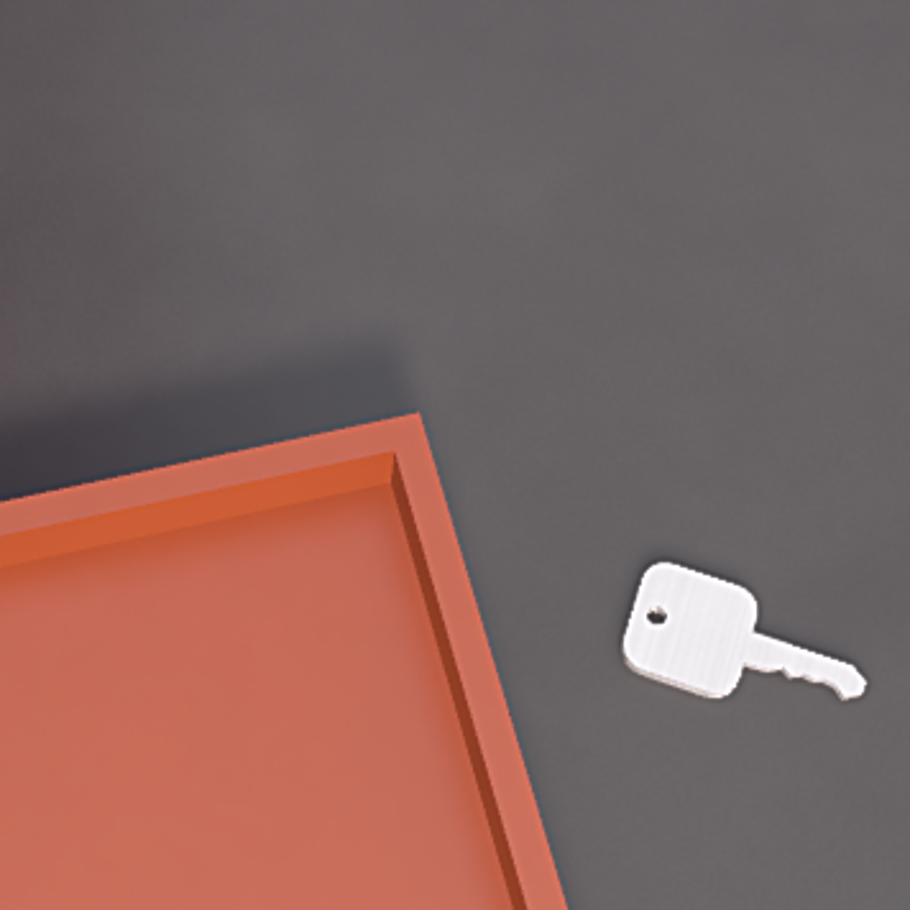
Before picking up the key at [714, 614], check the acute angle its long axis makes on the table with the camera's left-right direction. ~18 deg
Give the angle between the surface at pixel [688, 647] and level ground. ~0 deg
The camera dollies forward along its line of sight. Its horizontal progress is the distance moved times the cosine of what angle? ~65 deg
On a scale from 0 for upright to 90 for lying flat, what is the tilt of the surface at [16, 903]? ~90 deg
